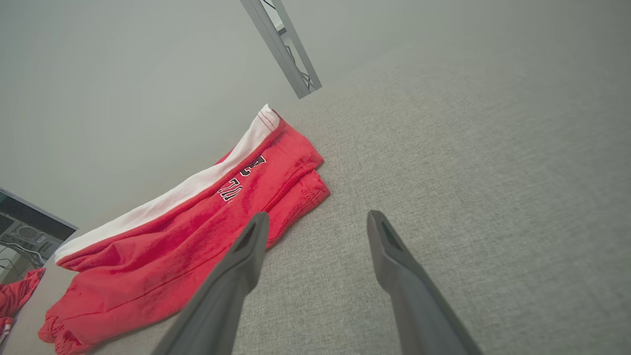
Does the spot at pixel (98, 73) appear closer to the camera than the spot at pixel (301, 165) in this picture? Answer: Nope
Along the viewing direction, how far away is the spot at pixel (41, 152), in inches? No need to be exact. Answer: Depth: 25 in.
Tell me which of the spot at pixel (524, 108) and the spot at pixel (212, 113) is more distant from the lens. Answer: The spot at pixel (212, 113) is further.
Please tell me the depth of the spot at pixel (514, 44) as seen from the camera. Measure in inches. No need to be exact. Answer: The spot at pixel (514, 44) sits about 8 in away.
